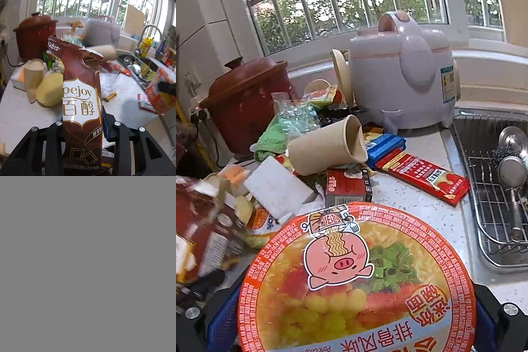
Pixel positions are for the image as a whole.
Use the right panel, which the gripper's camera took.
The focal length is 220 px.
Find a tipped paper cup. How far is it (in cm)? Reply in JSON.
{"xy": [325, 150], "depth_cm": 24.5}
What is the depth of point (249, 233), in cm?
27.9
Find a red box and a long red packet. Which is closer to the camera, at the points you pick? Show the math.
Red box: at (347, 188), depth: about 24.2 cm
Long red packet: at (425, 177), depth: about 30.0 cm
Compare the depths: 24.2 < 30.0
Closer: red box
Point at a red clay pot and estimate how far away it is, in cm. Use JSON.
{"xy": [246, 102], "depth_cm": 38.2}
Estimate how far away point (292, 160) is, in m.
0.272
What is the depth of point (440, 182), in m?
0.287
